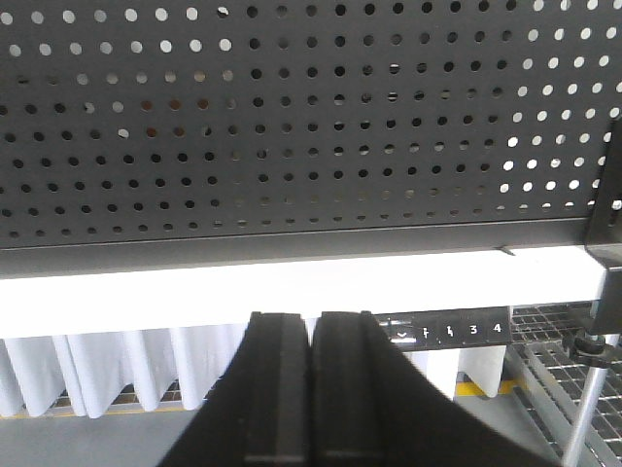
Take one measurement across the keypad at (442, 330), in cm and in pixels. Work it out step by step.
Real span ≈ 2.6 cm
Edge pixels: (441, 310), (443, 349)
Span in pixels = sqrt((443 - 441)^2 + (349 - 310)^2) = 39 px
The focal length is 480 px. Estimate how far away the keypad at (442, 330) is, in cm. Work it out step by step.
Distance = focal length * real span / span in pixels = 480 * 2.6 / 39 = 32.0 cm
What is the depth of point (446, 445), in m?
0.06
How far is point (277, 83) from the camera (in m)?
0.28
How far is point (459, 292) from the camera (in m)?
0.32
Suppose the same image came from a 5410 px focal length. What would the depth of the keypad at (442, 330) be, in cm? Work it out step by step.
Distance = focal length * real span / span in pixels = 5410 * 2.6 / 39 = 360.7 cm
